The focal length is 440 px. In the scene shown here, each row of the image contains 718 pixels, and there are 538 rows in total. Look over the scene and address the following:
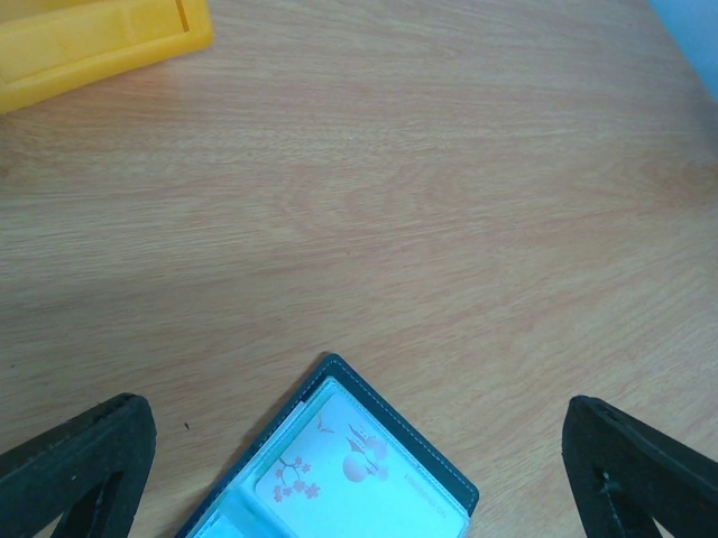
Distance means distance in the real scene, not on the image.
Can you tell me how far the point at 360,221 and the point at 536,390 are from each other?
0.148 metres

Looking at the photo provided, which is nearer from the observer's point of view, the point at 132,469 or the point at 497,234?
the point at 132,469

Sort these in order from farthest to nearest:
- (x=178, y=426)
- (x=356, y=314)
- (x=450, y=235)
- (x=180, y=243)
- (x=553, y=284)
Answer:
(x=553, y=284)
(x=450, y=235)
(x=356, y=314)
(x=180, y=243)
(x=178, y=426)

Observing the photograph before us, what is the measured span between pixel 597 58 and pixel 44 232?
1.827ft

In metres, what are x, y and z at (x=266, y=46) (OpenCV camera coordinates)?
(-0.059, -0.144, 0.287)

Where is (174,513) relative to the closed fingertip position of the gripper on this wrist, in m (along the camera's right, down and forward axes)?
(-0.070, 0.062, 0.072)

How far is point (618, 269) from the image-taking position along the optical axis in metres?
0.349

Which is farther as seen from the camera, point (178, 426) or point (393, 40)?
point (393, 40)

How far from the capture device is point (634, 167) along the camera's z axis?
1.398 feet

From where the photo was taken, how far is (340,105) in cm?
29.3

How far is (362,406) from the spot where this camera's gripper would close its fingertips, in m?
0.116

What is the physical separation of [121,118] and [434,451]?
0.232 meters

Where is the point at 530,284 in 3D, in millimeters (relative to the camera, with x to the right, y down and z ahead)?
(119, 13, 299)

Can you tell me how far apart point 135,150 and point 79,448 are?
18.6 centimetres

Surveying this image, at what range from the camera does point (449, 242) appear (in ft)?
0.930

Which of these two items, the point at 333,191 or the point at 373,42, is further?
the point at 373,42

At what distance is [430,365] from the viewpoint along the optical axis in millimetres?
241

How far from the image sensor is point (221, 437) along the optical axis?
0.606ft

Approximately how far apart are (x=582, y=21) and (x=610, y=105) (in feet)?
0.442

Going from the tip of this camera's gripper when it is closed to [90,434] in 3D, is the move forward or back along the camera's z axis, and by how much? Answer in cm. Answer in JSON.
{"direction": "back", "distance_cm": 2.1}

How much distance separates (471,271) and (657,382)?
6.60 inches

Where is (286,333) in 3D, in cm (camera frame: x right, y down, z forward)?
(-3.4, 3.3, 21.5)

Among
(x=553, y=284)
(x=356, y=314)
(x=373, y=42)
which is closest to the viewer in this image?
(x=356, y=314)

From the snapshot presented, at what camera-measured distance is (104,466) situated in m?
0.077

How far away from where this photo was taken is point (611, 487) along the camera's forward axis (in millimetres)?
79

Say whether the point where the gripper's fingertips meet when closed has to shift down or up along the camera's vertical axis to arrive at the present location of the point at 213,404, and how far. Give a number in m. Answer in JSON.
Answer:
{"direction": "down", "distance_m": 0.026}

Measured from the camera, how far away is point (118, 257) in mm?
197
